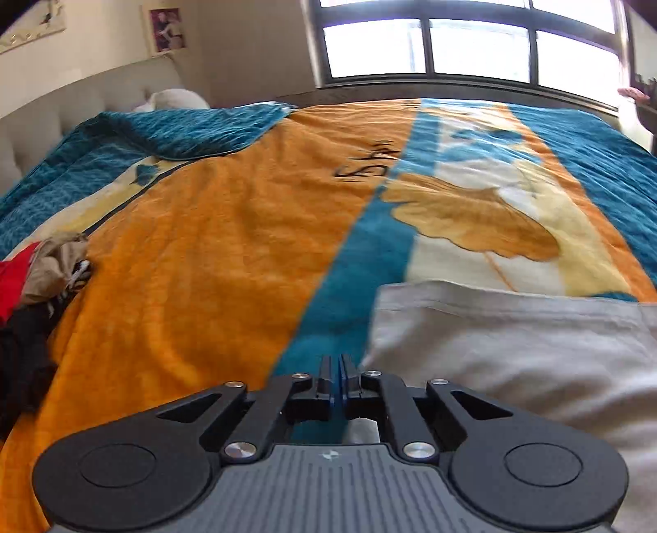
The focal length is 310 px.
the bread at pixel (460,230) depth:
Bread not visible.
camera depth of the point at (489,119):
68.0 centimetres.
